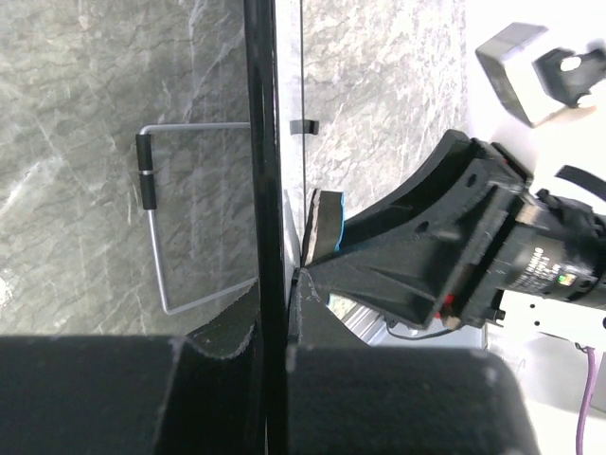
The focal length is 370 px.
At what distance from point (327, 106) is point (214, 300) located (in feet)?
0.780

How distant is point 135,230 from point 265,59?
0.825 feet

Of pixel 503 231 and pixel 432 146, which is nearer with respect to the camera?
pixel 503 231

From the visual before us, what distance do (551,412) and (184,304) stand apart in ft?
3.721

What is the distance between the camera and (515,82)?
165mm

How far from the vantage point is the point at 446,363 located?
34 millimetres

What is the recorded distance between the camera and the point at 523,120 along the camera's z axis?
0.593 feet

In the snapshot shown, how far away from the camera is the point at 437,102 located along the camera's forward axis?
584 millimetres

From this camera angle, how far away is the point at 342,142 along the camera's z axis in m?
0.438

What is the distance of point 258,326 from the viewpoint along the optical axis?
0.294ft

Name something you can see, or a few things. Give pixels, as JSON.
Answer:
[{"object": "wire stand", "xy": [156, 238]}]

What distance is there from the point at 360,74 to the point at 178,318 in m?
0.337

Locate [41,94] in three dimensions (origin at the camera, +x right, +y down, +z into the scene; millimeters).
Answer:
(-162, -84, 228)

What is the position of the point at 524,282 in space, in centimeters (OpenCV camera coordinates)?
(12.1, 2.8, 20.1)

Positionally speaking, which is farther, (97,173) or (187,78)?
(187,78)

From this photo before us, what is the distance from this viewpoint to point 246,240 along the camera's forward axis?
0.364 meters

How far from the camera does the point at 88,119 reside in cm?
24.8

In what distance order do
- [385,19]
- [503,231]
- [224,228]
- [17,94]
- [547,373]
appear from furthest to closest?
[547,373]
[385,19]
[224,228]
[17,94]
[503,231]
